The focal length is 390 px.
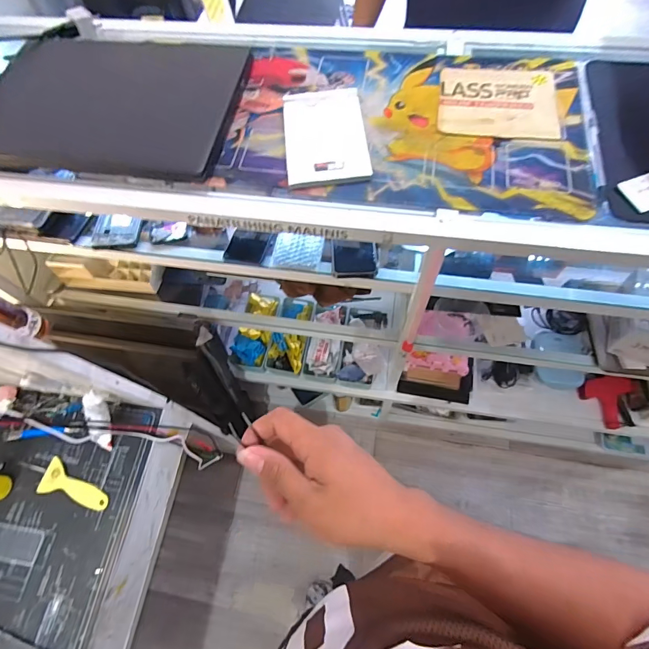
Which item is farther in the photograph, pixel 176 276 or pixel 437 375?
pixel 437 375

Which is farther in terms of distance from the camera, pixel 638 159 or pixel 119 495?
pixel 119 495

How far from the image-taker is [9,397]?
2.326 ft

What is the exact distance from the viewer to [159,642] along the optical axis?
3.854 ft

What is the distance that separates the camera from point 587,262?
0.909 m

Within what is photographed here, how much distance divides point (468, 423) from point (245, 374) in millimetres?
756

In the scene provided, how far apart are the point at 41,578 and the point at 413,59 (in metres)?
0.953

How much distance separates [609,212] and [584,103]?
18.0 cm

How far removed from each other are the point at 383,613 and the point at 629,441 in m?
1.306

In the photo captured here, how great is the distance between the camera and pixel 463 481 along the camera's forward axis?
4.279 feet

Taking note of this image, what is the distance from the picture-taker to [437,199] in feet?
1.552

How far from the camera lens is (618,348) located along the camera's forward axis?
0.807m

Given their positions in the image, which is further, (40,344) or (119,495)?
(119,495)

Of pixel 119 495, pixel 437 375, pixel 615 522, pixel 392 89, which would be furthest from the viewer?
pixel 615 522

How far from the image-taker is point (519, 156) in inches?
19.30

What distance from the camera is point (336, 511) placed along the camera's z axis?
0.954 feet

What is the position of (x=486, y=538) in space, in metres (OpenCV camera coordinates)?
(0.122, 0.161, 0.295)

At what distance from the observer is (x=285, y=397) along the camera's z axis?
142.4 centimetres

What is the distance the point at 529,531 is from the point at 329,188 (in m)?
1.246

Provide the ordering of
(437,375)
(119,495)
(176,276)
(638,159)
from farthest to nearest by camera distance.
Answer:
(437,375) > (176,276) > (119,495) > (638,159)

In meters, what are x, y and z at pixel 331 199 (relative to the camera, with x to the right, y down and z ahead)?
(0.009, -0.155, 0.487)

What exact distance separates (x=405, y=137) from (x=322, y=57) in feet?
0.673

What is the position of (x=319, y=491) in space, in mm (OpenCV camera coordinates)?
(-3, 124, 290)
